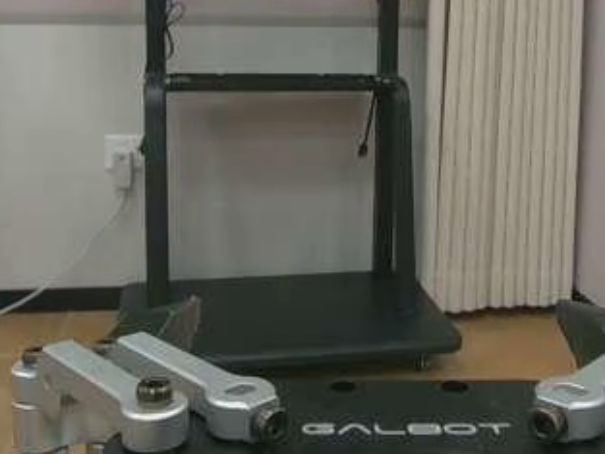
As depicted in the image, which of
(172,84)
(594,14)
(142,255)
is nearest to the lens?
(172,84)

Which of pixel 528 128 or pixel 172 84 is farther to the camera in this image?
pixel 528 128

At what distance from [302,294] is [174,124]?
49.8 centimetres

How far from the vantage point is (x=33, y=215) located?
71.49 inches

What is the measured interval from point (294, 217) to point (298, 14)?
0.496 m

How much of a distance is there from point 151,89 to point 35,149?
1.339ft

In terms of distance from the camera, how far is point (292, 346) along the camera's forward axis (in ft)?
4.998

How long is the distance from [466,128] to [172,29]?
71.5 cm

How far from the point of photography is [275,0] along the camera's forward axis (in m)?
1.727

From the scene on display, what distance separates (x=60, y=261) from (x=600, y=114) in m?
1.317

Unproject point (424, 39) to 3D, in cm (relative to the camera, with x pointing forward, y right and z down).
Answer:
(178.5, 29.5, -45.4)

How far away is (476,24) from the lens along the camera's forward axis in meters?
1.654

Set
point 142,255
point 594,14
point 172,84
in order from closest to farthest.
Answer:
point 172,84 < point 594,14 < point 142,255

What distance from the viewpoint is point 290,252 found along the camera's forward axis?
191.1 centimetres

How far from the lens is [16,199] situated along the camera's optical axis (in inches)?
70.88

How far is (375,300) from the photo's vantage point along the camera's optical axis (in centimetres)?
173.5

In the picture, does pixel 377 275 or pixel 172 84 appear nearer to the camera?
pixel 172 84

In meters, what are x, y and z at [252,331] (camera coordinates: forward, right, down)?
(1.581, -0.100, 0.209)

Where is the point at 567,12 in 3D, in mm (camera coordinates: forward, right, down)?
(1665, 609, -492)

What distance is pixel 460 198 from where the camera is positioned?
176.1cm

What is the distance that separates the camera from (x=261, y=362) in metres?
1.476

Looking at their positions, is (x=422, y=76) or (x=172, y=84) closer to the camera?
(x=172, y=84)

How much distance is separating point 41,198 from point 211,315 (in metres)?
0.516
